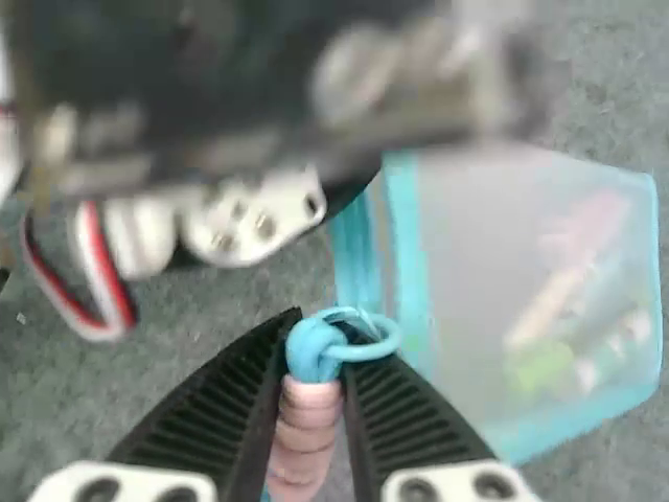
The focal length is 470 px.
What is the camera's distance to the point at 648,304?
0.287 meters

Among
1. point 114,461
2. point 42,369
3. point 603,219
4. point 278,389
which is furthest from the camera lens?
point 603,219

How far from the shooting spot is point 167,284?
23.3 centimetres

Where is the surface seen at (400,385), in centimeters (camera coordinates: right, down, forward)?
(1.2, 2.9, 10.3)

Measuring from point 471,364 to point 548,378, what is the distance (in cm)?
4.0

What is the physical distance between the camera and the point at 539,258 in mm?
248

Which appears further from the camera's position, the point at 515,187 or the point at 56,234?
the point at 515,187

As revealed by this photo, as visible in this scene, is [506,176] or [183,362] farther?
[506,176]

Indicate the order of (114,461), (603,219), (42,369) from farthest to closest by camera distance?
(603,219) → (42,369) → (114,461)

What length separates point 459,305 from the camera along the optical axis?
0.261 m

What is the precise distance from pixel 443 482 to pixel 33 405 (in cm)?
22.1

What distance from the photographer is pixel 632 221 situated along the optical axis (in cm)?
28.7

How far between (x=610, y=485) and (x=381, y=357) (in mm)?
255

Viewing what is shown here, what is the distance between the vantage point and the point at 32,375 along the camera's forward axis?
222 mm

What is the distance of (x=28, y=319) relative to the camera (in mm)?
221

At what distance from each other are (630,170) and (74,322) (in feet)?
1.048

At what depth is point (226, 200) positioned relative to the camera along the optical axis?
3.98 inches

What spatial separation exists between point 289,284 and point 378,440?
16.3cm

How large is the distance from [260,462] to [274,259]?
15.5 cm

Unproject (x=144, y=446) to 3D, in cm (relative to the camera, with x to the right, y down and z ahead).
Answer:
(-3.4, 3.3, 8.0)

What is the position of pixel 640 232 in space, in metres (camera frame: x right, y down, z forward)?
(0.180, -0.011, 0.288)

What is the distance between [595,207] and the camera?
0.849ft

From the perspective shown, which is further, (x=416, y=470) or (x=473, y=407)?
(x=473, y=407)
